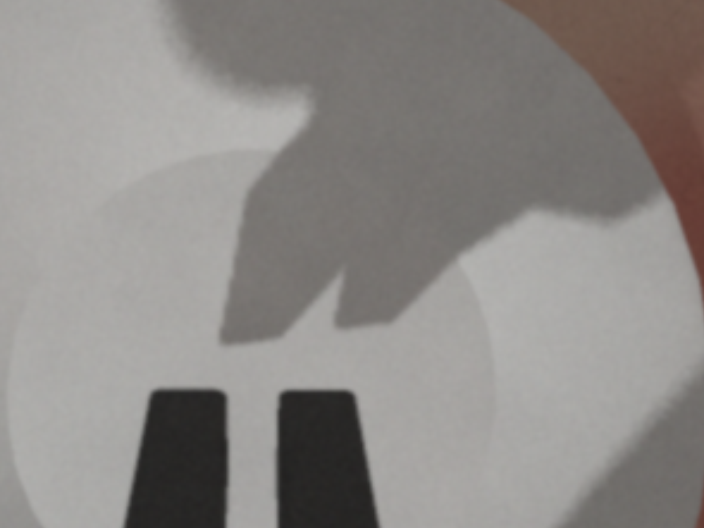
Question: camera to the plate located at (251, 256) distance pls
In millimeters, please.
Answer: 155 millimeters

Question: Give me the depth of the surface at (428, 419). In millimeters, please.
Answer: 163 millimeters

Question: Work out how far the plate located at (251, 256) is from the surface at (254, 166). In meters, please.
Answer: 0.020 meters

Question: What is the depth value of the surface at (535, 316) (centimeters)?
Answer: 16.6 centimeters

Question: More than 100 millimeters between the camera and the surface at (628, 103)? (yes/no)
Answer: yes

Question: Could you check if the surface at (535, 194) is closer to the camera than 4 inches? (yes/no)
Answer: no

